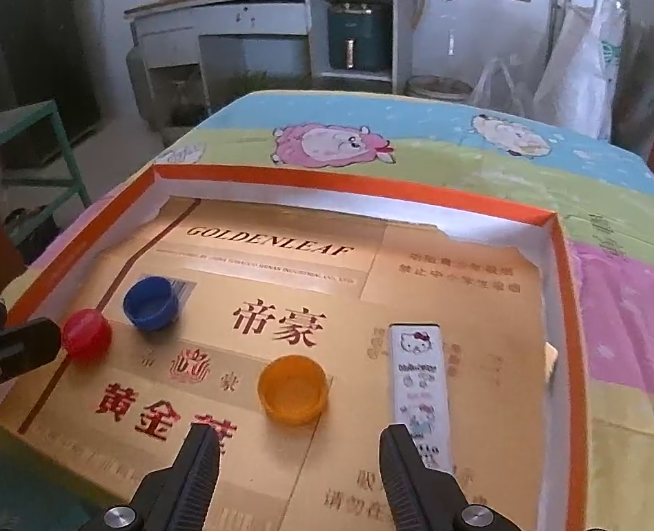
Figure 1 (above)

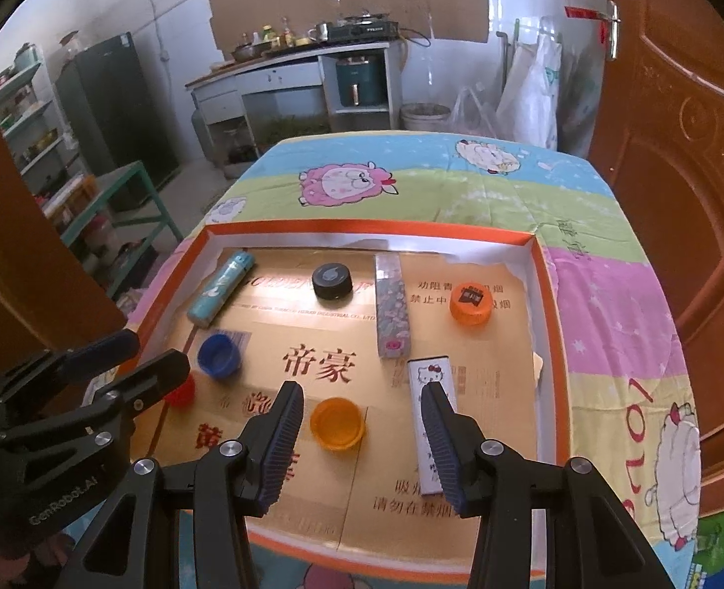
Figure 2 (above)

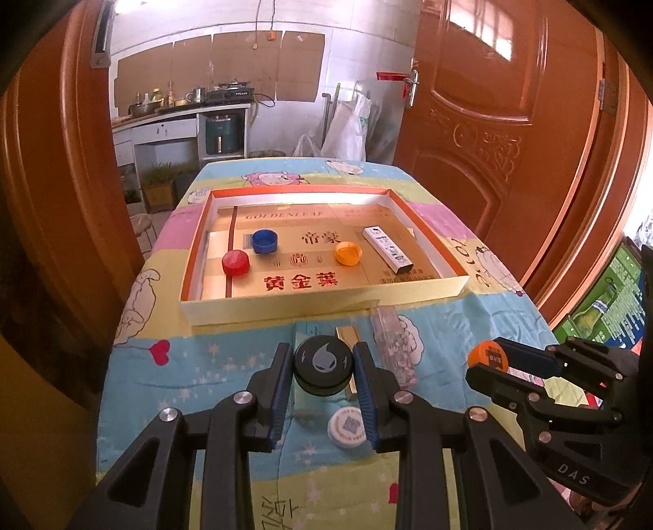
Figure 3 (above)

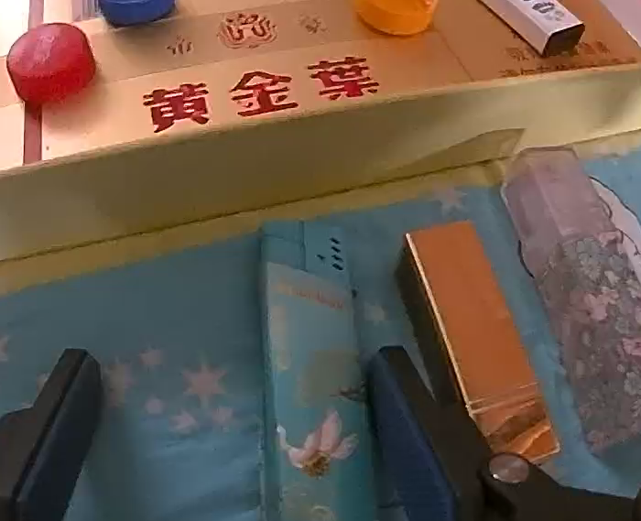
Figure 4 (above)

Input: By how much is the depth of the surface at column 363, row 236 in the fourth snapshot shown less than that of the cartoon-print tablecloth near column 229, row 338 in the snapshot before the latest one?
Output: 0.054 meters.
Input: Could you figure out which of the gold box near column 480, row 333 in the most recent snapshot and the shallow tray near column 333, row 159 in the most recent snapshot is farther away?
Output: The shallow tray.
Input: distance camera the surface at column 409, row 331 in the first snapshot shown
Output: 0.194 meters.
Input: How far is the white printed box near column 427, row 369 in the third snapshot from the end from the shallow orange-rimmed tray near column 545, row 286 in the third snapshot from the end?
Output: 0.101 meters.
